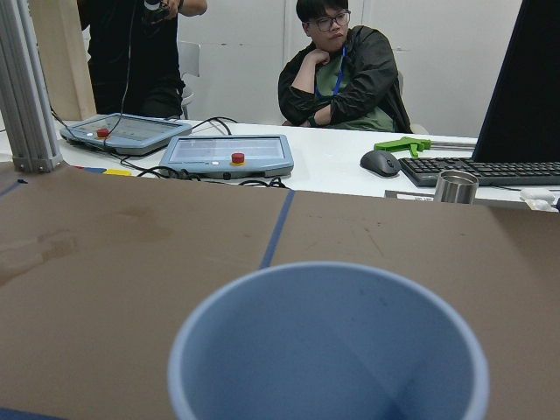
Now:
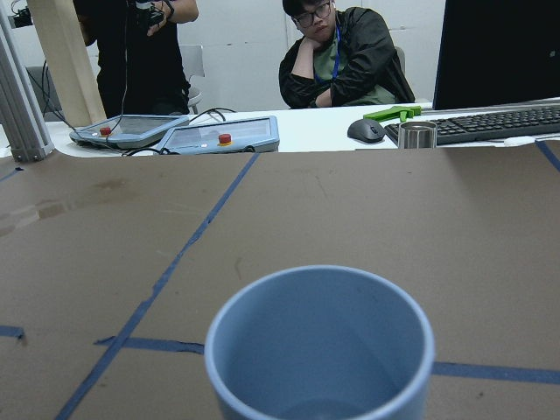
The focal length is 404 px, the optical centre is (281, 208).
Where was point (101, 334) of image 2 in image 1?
out of view
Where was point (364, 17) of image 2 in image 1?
[370, 38]
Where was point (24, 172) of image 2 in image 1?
[29, 187]
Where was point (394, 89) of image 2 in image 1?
[392, 113]
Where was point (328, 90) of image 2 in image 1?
[328, 106]
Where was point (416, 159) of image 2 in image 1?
[464, 218]
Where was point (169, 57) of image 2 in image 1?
[166, 54]
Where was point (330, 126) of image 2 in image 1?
[340, 152]
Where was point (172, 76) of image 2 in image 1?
[168, 74]
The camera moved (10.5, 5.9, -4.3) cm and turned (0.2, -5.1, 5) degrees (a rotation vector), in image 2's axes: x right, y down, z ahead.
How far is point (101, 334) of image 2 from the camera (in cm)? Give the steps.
In image 1: out of view, so can't triangulate
Depth ≈ 30.6 cm
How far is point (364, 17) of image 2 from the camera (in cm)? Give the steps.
In image 1: (370, 38)
Lens distortion: small
Corrected for the turn = (370, 38) rotated by (-0.2, 5.1, -5) degrees = (393, 27)
Parallax in x = 393 − 364 = 29 px
Pixels from centre = 393 − 281 = 112 px
Depth = (focal length × move right − pixels from centre × move ahead) ÷ parallax = (404 × 10.5 − 112 × (-4.3)) ÷ 29 = (4242 − (-481.6)) ÷ 29 = 4723.6 ÷ 29 = 162.9 cm
